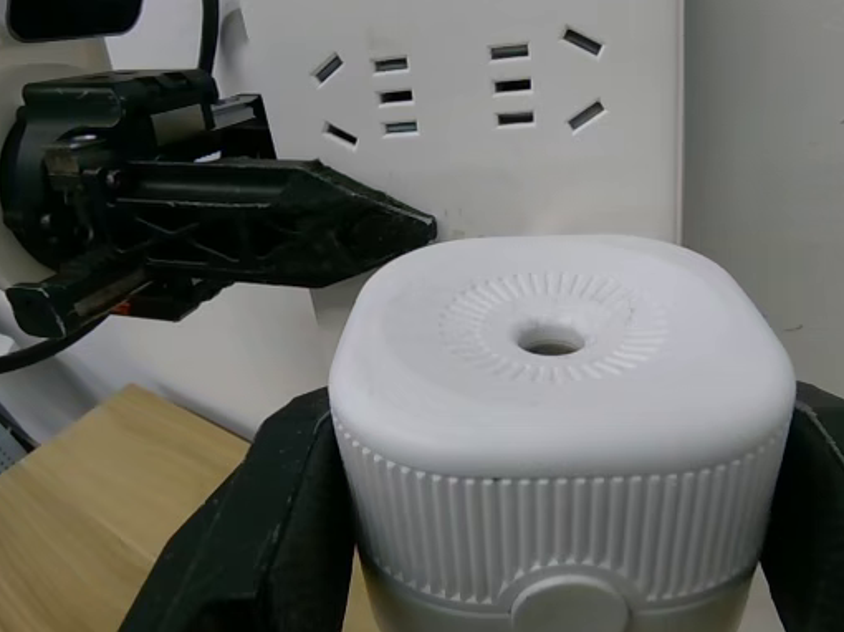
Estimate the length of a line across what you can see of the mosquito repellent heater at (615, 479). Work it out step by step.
Real size ~ 4.9 cm
Edge pixels: (348, 479), (776, 479)
Size in the image = 776 - 348 = 428 px
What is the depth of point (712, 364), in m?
0.075
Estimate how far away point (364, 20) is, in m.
0.124
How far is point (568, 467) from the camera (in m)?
0.064
